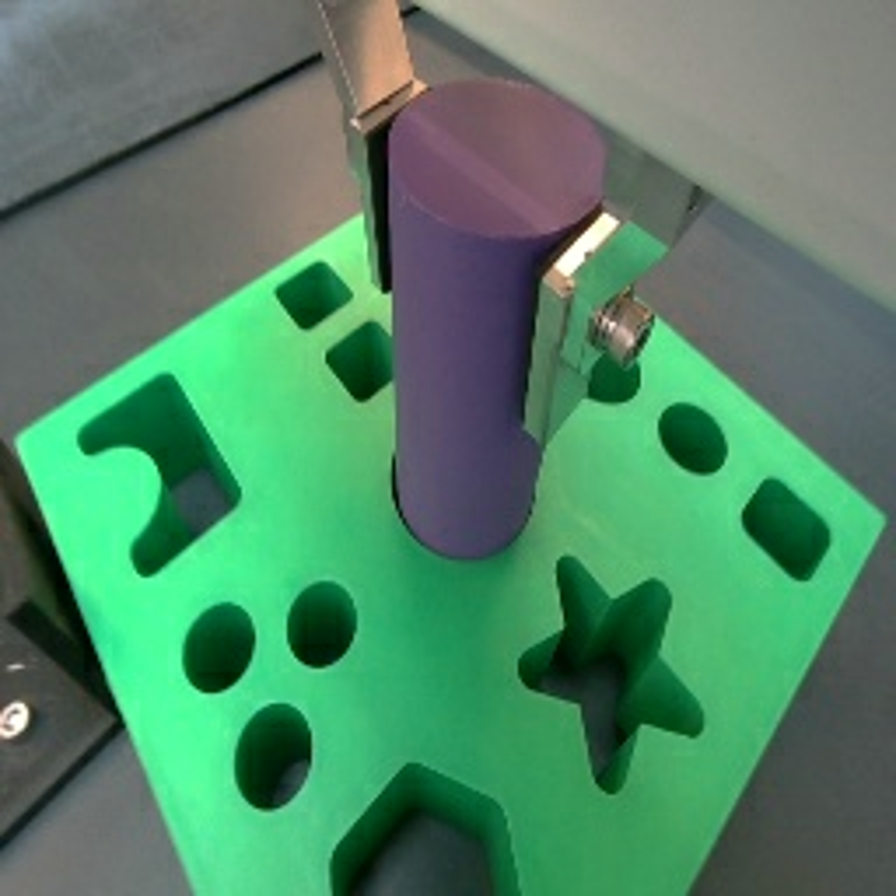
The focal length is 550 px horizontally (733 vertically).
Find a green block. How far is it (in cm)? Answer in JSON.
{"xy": [267, 642], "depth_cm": 16.8}
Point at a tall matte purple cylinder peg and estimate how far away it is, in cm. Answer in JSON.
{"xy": [488, 180], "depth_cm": 11.6}
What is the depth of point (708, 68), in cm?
6.6
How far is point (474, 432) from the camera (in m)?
0.141
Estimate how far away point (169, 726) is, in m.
0.155
